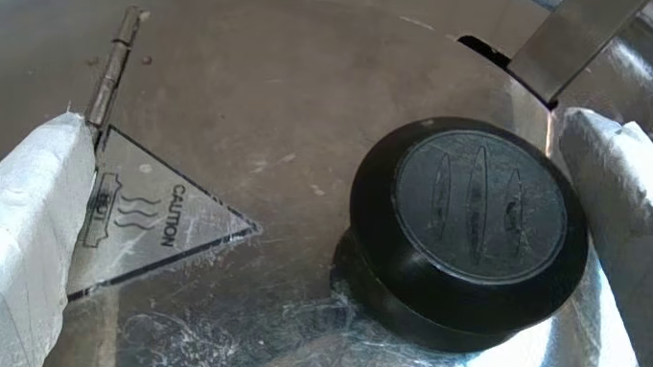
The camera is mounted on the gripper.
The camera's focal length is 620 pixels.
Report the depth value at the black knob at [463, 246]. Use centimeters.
About 11.3 cm.

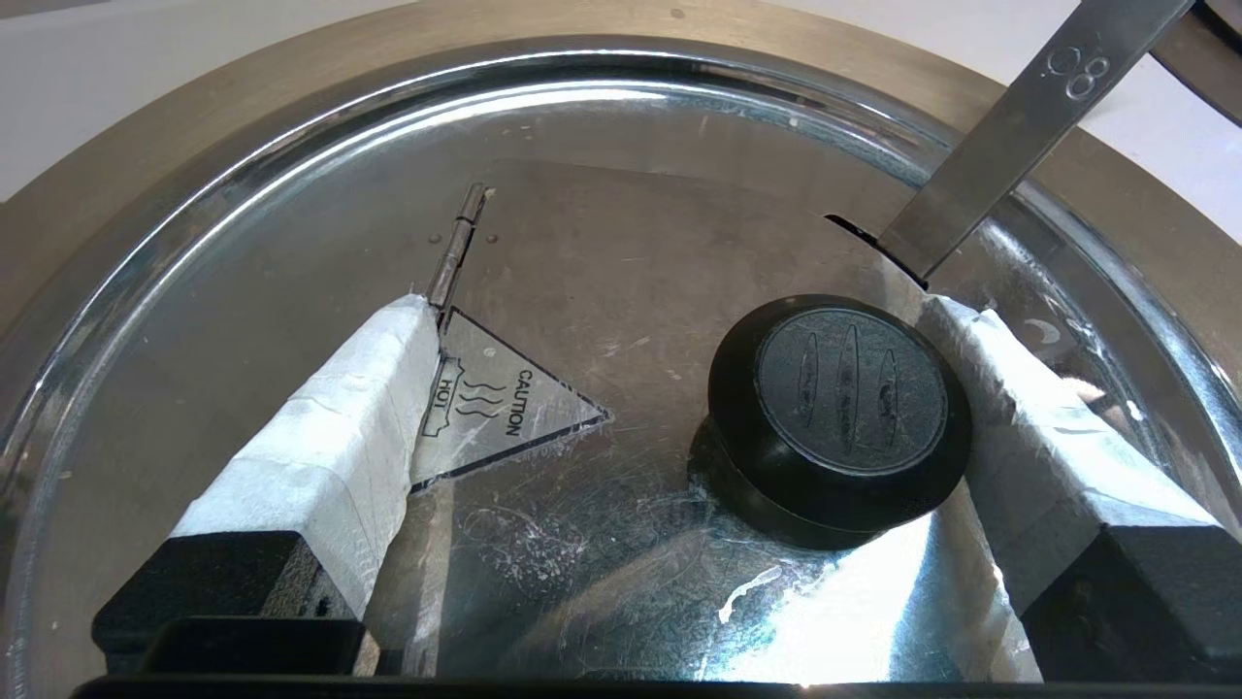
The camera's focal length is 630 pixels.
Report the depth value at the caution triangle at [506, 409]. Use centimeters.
About 13.3 cm.

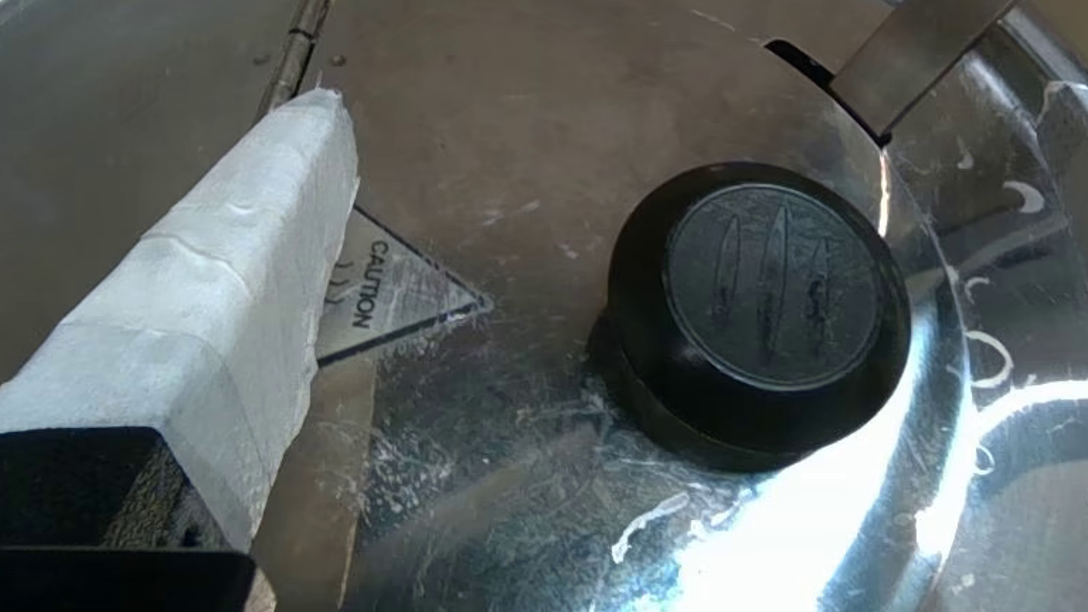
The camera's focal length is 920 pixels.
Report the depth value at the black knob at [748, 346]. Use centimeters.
About 13.0 cm.

